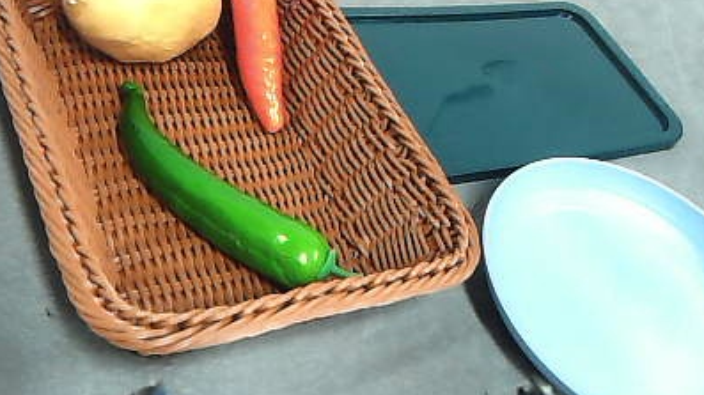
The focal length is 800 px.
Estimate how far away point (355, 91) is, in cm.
44.0
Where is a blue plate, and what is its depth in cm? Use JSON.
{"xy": [626, 293], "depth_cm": 48.7}
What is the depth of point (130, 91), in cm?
43.3
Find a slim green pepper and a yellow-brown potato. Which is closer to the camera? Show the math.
Slim green pepper: pixel (272, 243), depth ≈ 37.1 cm
Yellow-brown potato: pixel (142, 0), depth ≈ 41.8 cm
Depths: 37.1 < 41.8
Closer: slim green pepper
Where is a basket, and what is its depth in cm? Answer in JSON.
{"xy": [352, 169], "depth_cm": 43.7}
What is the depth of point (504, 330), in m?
0.440
